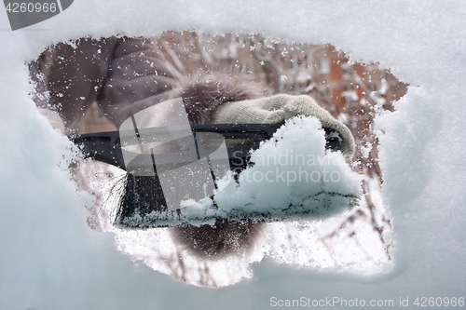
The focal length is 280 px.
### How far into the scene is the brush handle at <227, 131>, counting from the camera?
Approx. 0.282 m.

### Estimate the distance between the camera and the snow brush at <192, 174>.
Approx. 0.287 m.

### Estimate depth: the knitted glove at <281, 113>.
Approx. 0.280 m.

